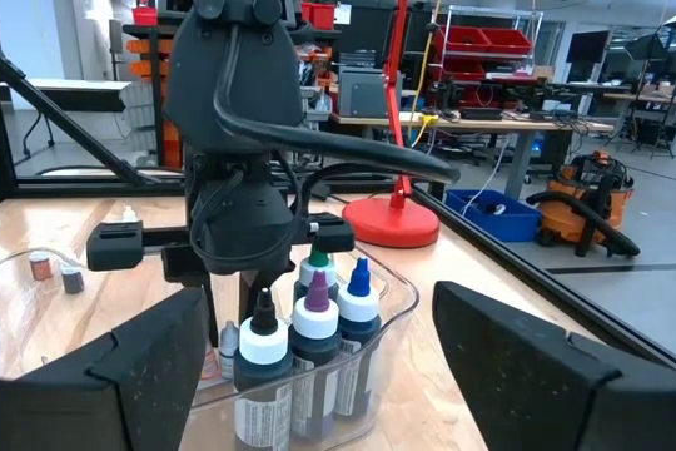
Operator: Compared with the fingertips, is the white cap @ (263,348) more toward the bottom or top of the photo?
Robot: bottom
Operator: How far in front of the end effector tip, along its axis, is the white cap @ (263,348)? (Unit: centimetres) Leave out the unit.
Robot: 8.8
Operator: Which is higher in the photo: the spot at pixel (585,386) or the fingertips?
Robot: the fingertips
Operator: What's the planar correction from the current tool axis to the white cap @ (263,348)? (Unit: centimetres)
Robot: 2.2 to the left, 8.4 down
